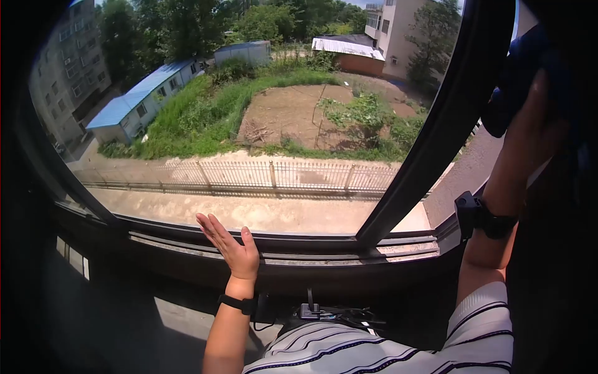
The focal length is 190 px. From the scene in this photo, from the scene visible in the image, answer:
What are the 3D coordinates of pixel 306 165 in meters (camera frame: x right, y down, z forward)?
(0.282, -0.848, 6.339)

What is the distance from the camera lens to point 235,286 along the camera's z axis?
1.139 feet

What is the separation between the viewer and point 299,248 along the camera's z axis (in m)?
0.423

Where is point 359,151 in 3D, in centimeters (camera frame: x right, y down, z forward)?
(292.0, -188.6, 869.5)

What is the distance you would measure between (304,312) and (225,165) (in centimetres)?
623.8

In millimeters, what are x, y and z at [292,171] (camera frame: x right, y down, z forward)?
(-178, -636, 6316)

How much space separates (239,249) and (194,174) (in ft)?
22.663

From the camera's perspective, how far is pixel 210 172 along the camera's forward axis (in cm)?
598.8

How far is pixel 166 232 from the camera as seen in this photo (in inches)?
16.93

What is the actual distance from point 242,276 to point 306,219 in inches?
9.18

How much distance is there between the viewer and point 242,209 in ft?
1.731

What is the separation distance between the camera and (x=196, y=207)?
52.4 centimetres

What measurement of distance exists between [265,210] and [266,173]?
5.830 m

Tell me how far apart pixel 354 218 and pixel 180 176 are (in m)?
7.302

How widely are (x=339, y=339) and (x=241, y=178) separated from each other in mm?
6310

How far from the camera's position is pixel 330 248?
0.415 metres

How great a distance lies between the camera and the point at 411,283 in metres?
1.260

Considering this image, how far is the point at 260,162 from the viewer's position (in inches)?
229.47
